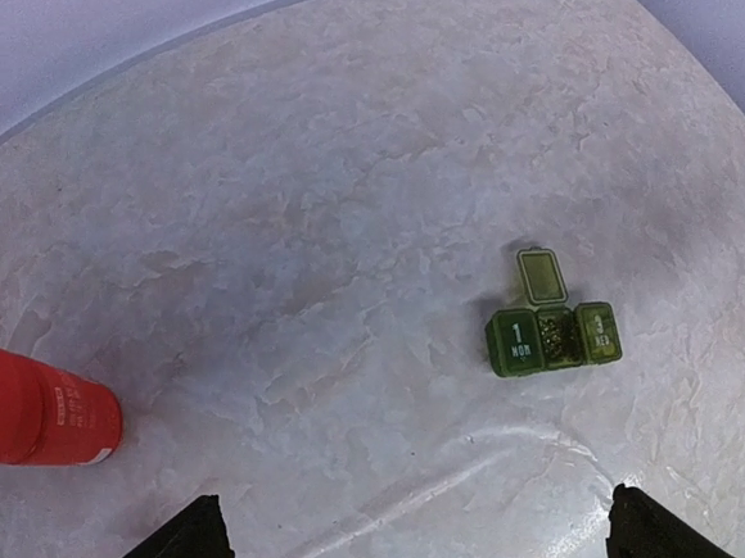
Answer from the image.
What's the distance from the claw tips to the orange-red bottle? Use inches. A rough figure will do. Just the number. 7
